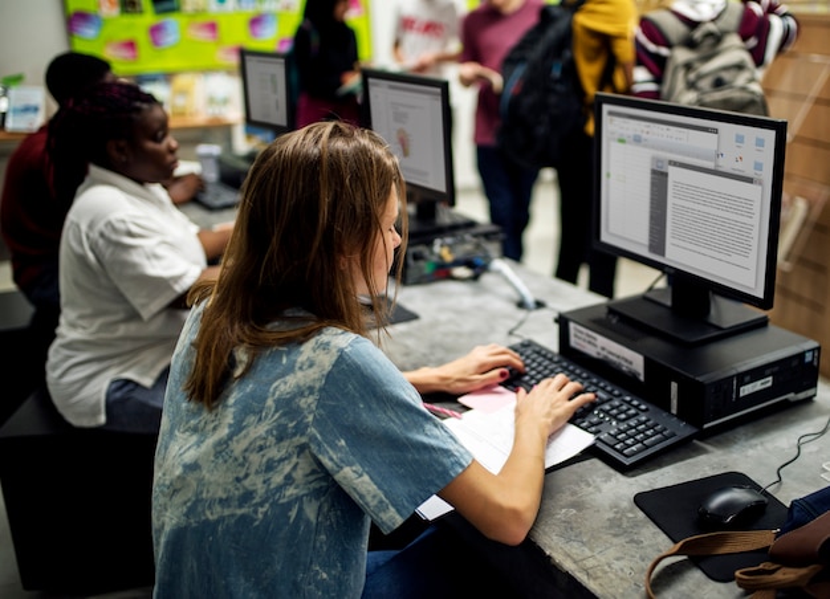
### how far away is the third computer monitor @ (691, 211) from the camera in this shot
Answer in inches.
Maybe 79.1 inches.

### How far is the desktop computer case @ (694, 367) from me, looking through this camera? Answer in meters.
Maybe 1.945 meters.

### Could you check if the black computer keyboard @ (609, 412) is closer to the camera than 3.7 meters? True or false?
True

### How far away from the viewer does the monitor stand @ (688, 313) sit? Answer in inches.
About 83.5 inches from the camera.

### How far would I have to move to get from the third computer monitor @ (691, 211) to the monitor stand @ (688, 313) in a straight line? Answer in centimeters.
19.7 centimeters

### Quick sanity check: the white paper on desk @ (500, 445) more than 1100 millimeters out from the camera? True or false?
True

